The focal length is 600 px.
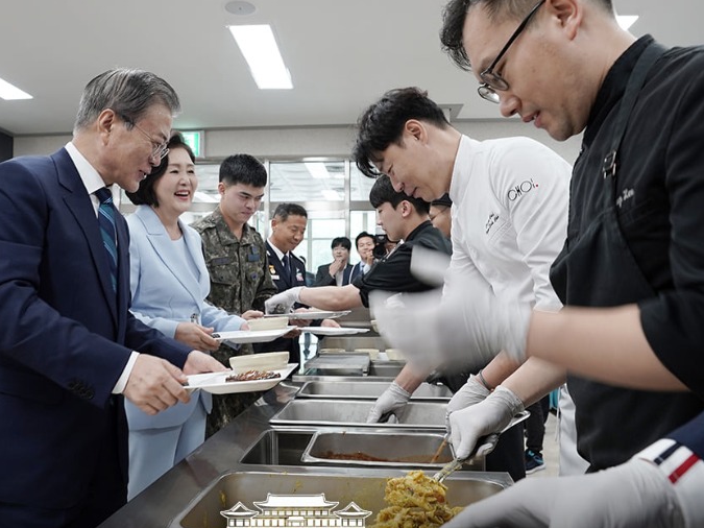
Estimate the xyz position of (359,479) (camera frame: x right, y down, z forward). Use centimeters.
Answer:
(1, 41, 113)

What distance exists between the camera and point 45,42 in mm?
4820

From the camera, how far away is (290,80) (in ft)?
20.1

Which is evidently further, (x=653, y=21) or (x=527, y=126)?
(x=527, y=126)

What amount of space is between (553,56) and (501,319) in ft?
1.32

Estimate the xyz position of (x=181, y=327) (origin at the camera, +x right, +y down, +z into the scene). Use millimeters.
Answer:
(-552, 205, 1893)

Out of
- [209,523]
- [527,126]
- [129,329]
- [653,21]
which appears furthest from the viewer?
[527,126]

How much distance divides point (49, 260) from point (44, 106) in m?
6.39

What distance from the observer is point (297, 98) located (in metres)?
6.69

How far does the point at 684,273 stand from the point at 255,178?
242cm

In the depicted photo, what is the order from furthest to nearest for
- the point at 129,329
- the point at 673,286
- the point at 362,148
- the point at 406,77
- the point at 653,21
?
the point at 406,77 → the point at 653,21 → the point at 362,148 → the point at 129,329 → the point at 673,286

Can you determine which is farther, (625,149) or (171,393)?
(171,393)

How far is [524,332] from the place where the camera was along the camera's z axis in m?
0.75

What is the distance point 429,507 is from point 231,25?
4.56 m

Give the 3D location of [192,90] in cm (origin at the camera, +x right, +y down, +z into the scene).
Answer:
(-171, -186, 626)

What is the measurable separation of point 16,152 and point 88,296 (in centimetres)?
793

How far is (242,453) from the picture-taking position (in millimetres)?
1345

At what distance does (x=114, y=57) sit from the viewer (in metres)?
5.30

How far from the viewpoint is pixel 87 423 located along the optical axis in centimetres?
127

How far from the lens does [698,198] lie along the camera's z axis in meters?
0.62

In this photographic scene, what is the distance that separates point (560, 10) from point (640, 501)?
649mm

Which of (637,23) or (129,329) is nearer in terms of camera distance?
(129,329)

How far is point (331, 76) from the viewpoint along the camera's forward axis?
19.7 ft
